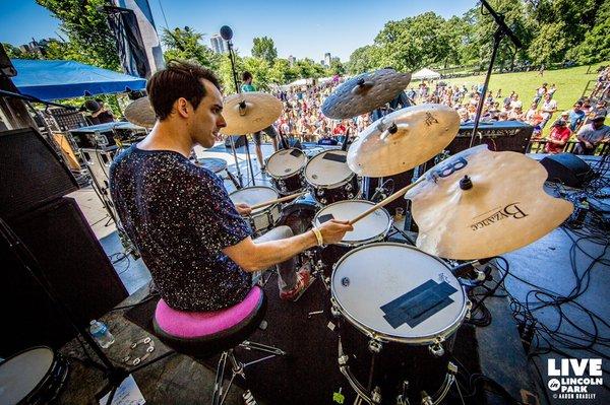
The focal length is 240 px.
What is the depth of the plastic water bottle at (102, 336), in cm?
224.6
